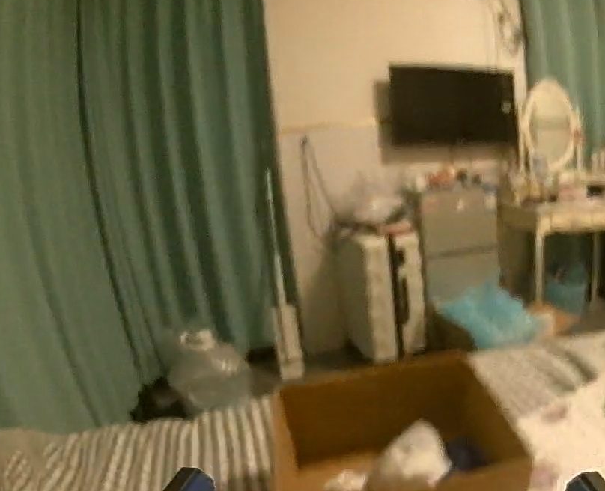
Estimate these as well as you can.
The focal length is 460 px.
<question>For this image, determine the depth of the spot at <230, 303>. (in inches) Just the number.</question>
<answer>90.8</answer>
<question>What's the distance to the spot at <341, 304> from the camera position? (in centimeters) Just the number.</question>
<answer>233.0</answer>
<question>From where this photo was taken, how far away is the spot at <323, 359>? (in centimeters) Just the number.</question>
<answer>227.3</answer>
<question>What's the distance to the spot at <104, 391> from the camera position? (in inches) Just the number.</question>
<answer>66.6</answer>
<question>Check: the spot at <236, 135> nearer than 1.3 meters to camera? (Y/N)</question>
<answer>N</answer>
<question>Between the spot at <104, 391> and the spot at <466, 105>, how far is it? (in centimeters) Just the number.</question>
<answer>213.8</answer>
